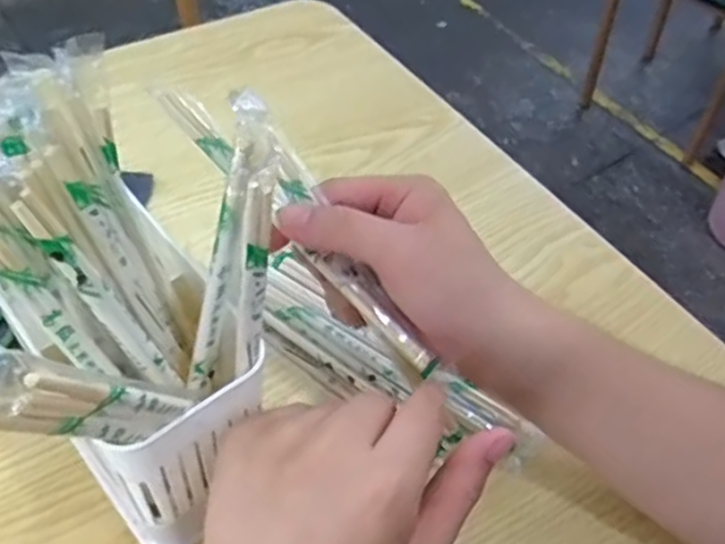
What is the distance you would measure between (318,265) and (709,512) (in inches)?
9.37

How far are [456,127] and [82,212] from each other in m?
0.396

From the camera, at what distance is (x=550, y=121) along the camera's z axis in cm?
159.1

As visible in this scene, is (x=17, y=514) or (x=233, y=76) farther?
(x=233, y=76)

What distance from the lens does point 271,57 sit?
0.655 m

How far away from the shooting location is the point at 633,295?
1.687ft

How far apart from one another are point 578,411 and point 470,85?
4.760 feet

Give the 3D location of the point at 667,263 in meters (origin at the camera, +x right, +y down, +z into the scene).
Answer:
(0.610, -0.017, 1.386)

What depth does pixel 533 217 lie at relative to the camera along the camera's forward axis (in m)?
0.553

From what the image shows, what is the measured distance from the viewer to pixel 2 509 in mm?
391

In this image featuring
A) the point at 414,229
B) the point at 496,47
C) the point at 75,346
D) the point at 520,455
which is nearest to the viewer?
the point at 75,346

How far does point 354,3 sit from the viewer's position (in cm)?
186.6

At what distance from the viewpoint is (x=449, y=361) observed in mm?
366

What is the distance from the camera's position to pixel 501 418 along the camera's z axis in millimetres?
428

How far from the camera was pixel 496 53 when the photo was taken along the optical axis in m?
1.756

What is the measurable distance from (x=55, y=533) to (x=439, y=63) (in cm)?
154.4

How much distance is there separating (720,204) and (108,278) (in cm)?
130.3

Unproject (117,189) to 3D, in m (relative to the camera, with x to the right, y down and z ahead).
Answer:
(-0.101, -0.035, 0.307)

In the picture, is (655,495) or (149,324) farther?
(655,495)

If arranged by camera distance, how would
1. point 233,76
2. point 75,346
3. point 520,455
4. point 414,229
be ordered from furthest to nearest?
point 233,76 > point 520,455 > point 414,229 > point 75,346

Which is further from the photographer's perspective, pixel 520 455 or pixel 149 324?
pixel 520 455

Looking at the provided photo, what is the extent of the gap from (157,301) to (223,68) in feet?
1.240

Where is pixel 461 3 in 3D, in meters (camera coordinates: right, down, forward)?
(0.265, -0.720, 1.867)
